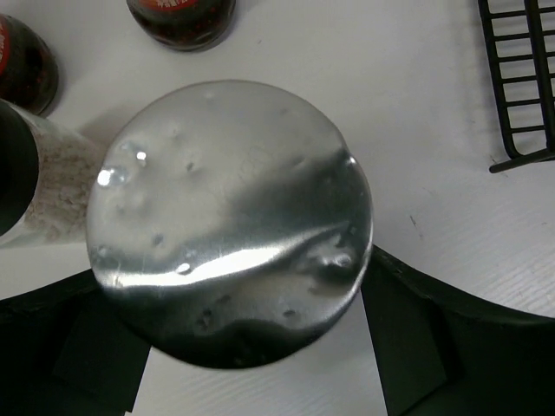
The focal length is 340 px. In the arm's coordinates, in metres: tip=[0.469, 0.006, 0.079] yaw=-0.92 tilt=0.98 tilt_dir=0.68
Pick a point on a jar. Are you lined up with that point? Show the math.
Jar: at (186, 25)
Spot straight below the gripper: (263, 249)
Offset right in the picture ≈ -0.048 m
Offset up in the picture ≈ 0.126 m
Picture right, in the arm's axes = (cos(yaw), sin(yaw)) = (cos(-0.92), sin(-0.92)) = (0.606, -0.796)
Picture up, in the arm's axes = (-sin(yaw), cos(yaw)) = (0.796, 0.606)
Move = offset right × picture right + offset up × picture up = -0.048 × (0.606, -0.796) + 0.126 × (0.796, 0.606) = (0.071, 0.115) m
Goal = tip + move = (0.469, 0.006) + (0.071, 0.115) = (0.540, 0.121) m
Length of the move = √(0.071² + 0.115²) = 0.135 m
Lined up (within 0.02 m)? 0.135 ≥ 0.02, so no
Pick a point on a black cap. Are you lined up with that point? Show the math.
Black cap: at (18, 146)
Spot straight below the gripper: (263, 249)
Offset right in the picture ≈ -0.087 m
Offset up in the picture ≈ 0.036 m
Picture right, in the arm's axes = (cos(yaw), sin(yaw)) = (cos(-0.92), sin(-0.92)) = (0.606, -0.796)
Picture up, in the arm's axes = (-sin(yaw), cos(yaw)) = (0.796, 0.606)
Move = offset right × picture right + offset up × picture up = -0.087 × (0.606, -0.796) + 0.036 × (0.796, 0.606) = (-0.024, 0.091) m
Goal = tip + move = (0.469, 0.006) + (-0.024, 0.091) = (0.445, 0.097) m
Length of the move = √((-0.024)² + 0.091²) = 0.094 m
Lined up (within 0.02 m)? 0.094 ≥ 0.02, so no
